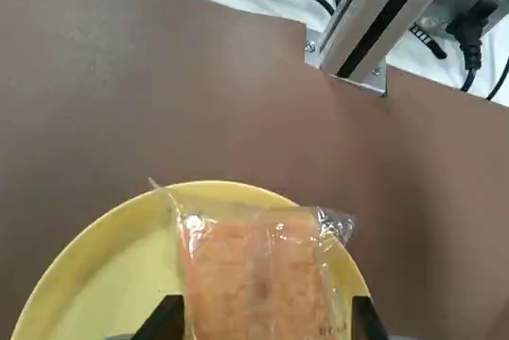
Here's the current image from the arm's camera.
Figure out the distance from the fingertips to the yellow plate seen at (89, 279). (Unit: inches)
3.9 in
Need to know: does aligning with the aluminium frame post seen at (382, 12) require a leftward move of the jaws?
No
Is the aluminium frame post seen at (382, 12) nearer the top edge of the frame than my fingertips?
Yes
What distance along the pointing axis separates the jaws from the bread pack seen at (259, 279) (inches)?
0.7 in
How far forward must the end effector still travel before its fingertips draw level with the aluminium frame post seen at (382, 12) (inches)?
3.8 in
